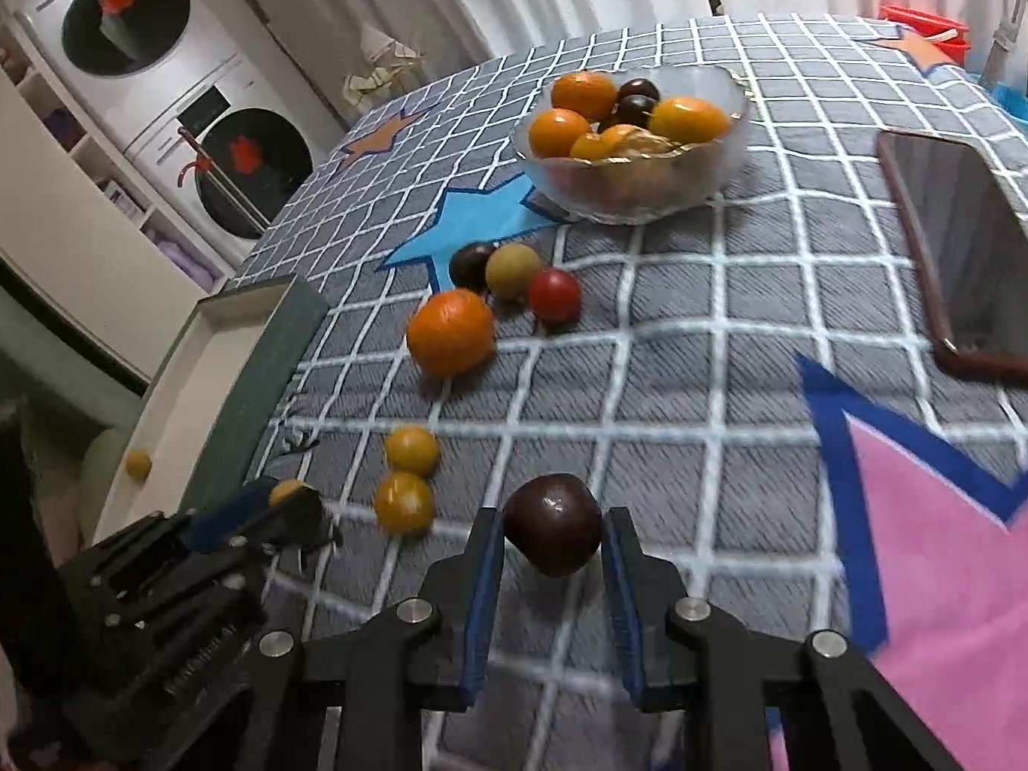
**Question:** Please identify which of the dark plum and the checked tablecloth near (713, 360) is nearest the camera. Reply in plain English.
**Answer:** For the dark plum versus the checked tablecloth, closer to the camera is the dark plum.

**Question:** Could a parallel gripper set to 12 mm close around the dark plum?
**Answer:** No

